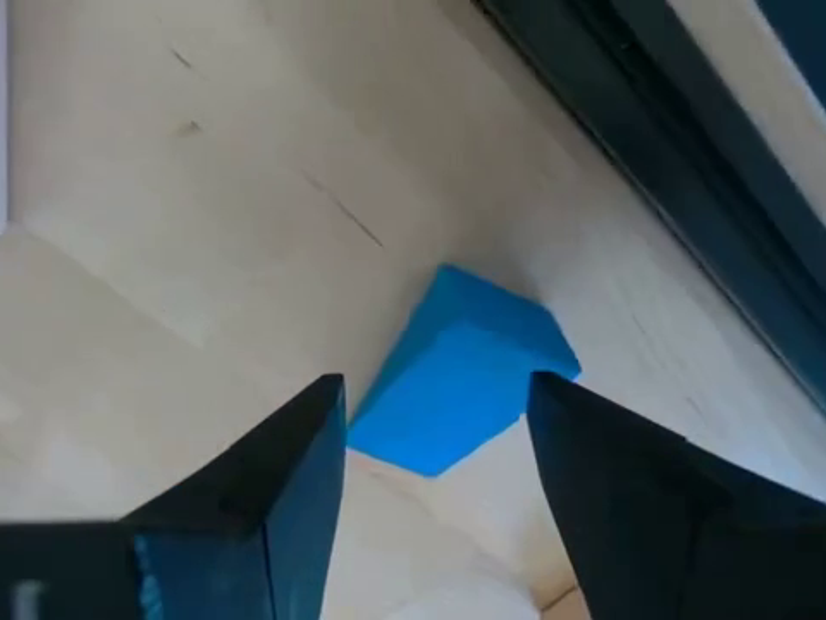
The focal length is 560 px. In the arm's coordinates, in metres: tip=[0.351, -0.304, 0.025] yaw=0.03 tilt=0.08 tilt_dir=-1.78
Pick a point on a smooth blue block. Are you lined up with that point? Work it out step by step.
Smooth blue block: at (460, 388)
Where the gripper would land: (429, 365)
Error right in the image ≈ 0.007 m
Error up in the image ≈ -0.006 m
Image right, in the arm's axes = (cos(yaw), sin(yaw)) = (cos(0.03), sin(0.03)) = (1.000, 0.030)
Image up, in the arm's axes = (-sin(yaw), cos(yaw)) = (-0.030, 1.000)
Move = error right * image right + error up * image up = 0.007 * (1.000, 0.030) + (-0.006) * (-0.030, 1.000) = (0.007, -0.006) m
Target = tip + move = (0.351, -0.304) + (0.007, -0.006) = (0.358, -0.310) m
Distance to move = sqrt(0.007^2 + (-0.006)^2) = 0.009 m
Lined up (within 0.02 m)? 0.009 < 0.02, so yes
